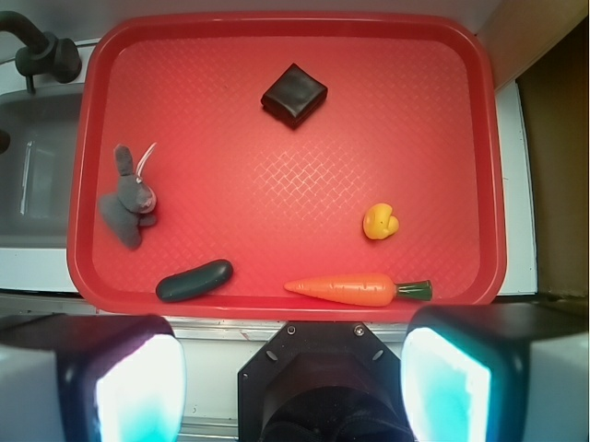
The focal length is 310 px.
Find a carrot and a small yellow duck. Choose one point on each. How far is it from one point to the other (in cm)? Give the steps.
Carrot: at (354, 289), depth: about 27.2 cm
Small yellow duck: at (380, 222), depth: about 28.0 cm
Difference in the image plane: about 6.6 cm
Depth difference = 28.0 - 27.2 = 0.8 cm
Distance = sqrt(difference in the image plane^2 + depth difference^2) = sqrt(6.6^2 + 0.8^2) = 6.6 cm
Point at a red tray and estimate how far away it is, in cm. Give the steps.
Pixel: (277, 303)
Edges: (75, 161), (500, 170)
Size in pixels = sqrt((500 - 75)^2 + (170 - 161)^2) = 425 px
Physical size: about 42.1 cm
Depth = focal length * physical size / size in pixels = 310 * 42.1 / 425 = 30.7 cm
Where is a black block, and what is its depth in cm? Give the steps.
Pixel: (294, 94)
Edges: (275, 117), (312, 78)
Size in pixels = sqrt((312 - 275)^2 + (117 - 78)^2) = 54 px
Physical size: about 5.1 cm
Depth = focal length * physical size / size in pixels = 310 * 5.1 / 54 = 29.3 cm
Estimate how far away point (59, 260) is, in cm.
30.3
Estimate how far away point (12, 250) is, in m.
0.305
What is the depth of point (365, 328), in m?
0.276
